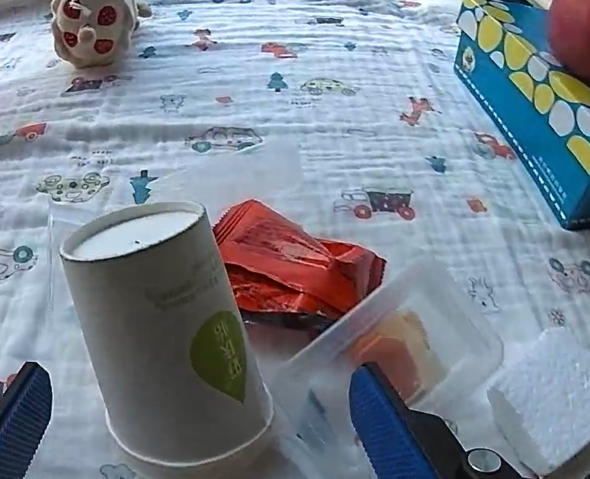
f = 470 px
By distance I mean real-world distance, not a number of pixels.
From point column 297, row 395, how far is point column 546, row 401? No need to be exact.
roughly 13 cm
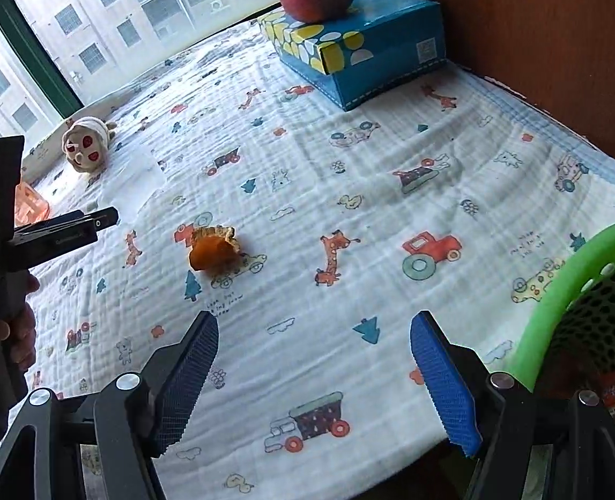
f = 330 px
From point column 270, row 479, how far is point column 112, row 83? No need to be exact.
roughly 77 cm
